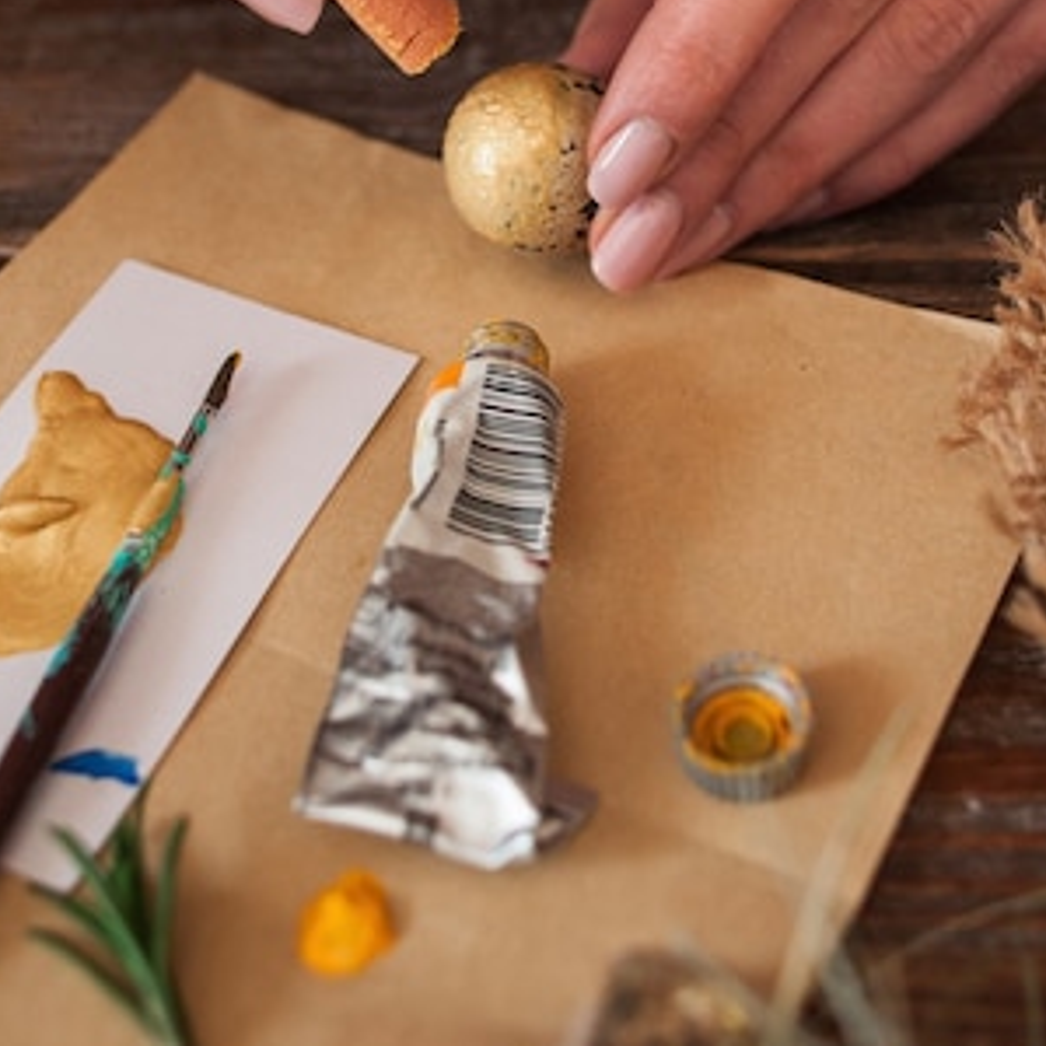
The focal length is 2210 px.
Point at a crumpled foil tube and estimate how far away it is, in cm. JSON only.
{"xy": [460, 631], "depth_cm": 25.7}
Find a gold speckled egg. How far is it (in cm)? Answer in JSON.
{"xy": [523, 155], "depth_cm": 29.6}
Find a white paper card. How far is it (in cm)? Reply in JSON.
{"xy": [183, 620], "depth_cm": 27.1}
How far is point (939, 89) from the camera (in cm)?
32.2
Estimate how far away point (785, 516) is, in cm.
28.1
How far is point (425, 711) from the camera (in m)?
0.250
